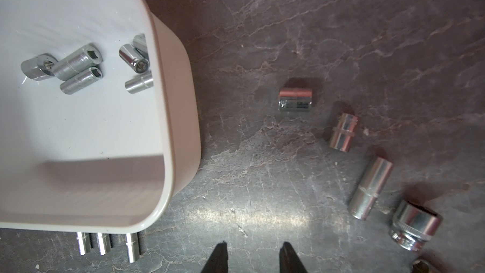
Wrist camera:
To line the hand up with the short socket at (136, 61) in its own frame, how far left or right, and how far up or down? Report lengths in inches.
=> Left: 4.2 in, then up: 3.2 in
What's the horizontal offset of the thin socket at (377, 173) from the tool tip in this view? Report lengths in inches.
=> Right: 3.7 in
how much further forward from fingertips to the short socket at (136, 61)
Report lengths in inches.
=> 4.7 in
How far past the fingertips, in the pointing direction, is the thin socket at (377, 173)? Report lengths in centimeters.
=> 5.3 cm
